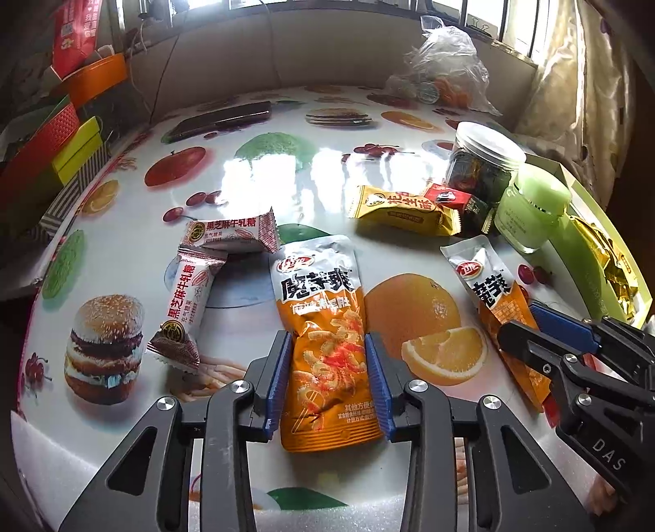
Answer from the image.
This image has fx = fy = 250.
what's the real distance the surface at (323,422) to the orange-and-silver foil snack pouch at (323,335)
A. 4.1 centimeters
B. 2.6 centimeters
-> A
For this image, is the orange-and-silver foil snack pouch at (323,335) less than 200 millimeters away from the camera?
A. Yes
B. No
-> A
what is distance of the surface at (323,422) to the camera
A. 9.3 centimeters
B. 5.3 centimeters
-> A
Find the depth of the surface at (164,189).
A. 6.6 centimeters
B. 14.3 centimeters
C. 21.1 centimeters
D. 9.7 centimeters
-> C
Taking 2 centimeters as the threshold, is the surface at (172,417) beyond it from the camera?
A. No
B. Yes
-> B
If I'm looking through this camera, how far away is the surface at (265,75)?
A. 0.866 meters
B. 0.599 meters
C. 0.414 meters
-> C
